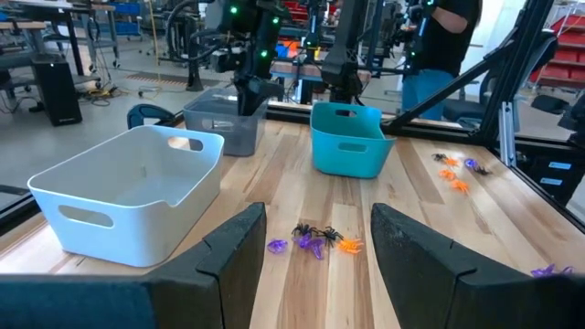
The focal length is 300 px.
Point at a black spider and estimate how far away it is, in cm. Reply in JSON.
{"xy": [330, 233], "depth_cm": 37.4}
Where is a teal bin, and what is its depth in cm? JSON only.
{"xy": [352, 146], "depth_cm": 48.4}
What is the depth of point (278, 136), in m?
0.664
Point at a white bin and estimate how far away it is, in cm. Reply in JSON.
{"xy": [124, 197], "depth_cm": 40.6}
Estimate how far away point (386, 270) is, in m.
0.092
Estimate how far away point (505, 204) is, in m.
0.478
